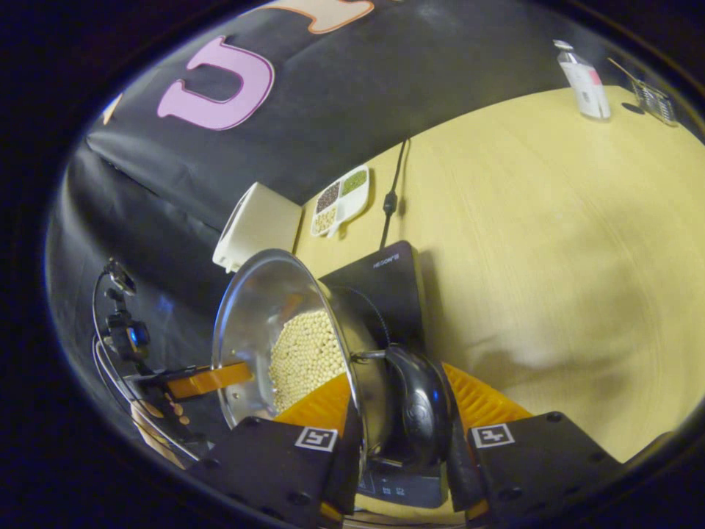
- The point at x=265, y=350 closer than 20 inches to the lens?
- yep
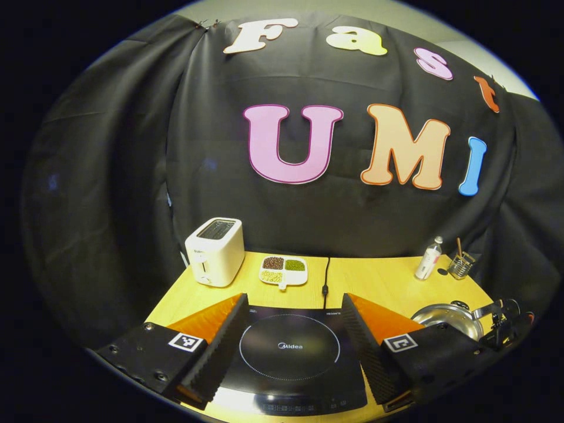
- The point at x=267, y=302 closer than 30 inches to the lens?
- yep
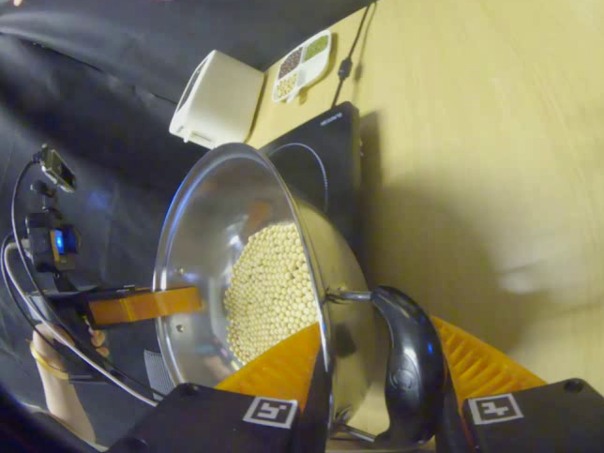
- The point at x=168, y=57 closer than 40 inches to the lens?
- yep
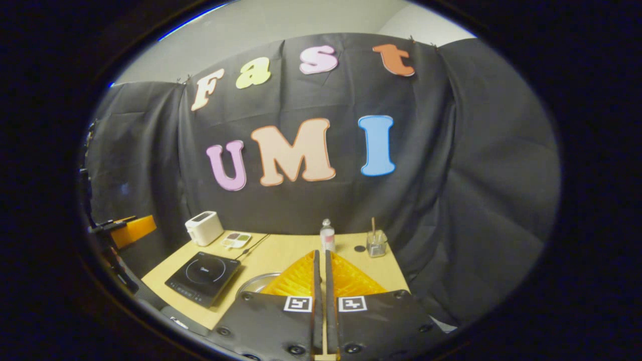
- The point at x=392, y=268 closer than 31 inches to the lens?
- yep
